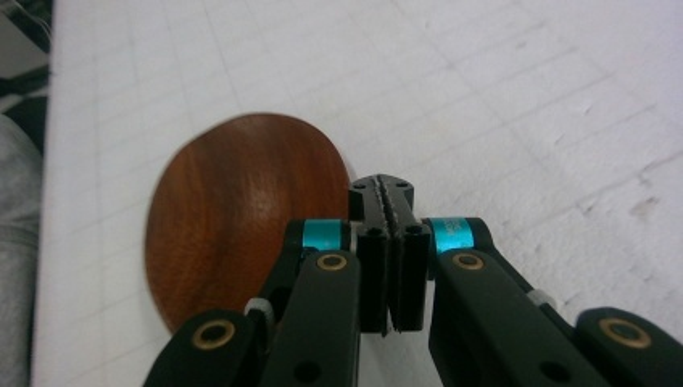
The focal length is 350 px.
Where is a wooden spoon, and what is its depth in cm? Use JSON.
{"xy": [256, 174], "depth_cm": 12.3}
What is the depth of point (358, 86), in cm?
15.8
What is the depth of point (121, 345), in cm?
11.9
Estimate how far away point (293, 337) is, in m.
0.05
